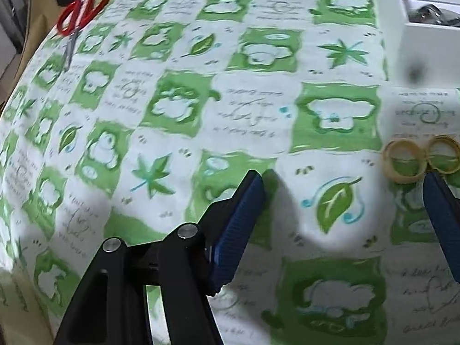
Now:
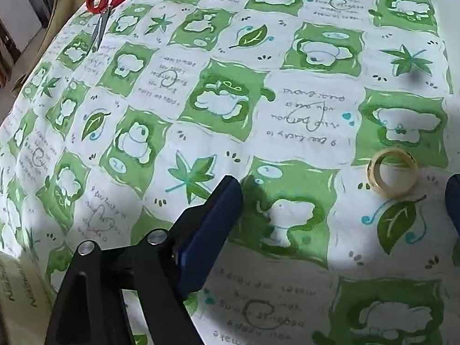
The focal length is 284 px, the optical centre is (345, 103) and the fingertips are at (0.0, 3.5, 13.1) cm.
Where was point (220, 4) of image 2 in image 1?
[174, 17]
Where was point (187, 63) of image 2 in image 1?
[146, 74]
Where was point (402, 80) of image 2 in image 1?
[337, 72]
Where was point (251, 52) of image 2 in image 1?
[200, 59]
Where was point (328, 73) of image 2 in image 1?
[268, 72]
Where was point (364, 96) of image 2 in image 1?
[300, 90]
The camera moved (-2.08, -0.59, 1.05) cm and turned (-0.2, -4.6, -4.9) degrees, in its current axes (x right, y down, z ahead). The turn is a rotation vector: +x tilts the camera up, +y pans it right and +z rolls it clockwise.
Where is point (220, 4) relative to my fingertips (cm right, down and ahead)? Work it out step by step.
Same point in image 1: (174, 17)
Lens distortion: too large to triangulate
Estimated depth ≈ 19.4 cm
Right of the camera ≈ -9.6 cm
Down from the camera ≈ -7.6 cm
Offset = (right, down, depth) - fingertips = (-9.6, -7.6, 19.4) - (0.0, 3.5, 13.1) = (-9.6, -11.1, 6.3) cm
Between the fingers? no
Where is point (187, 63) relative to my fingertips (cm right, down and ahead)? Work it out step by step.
Same point in image 1: (146, 74)
Lens distortion: too large to triangulate
Estimated depth ≈ 15.5 cm
Right of the camera ≈ -9.7 cm
Down from the camera ≈ -2.5 cm
Offset = (right, down, depth) - fingertips = (-9.7, -2.5, 15.5) - (0.0, 3.5, 13.1) = (-9.7, -6.0, 2.4) cm
Between the fingers? no
